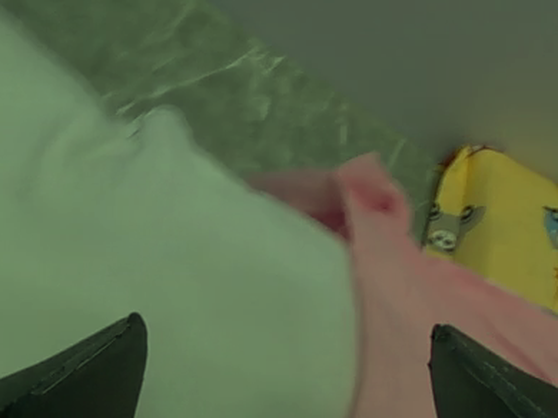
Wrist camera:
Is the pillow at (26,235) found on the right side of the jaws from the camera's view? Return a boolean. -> False
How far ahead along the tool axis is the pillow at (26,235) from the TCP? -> 59 millimetres
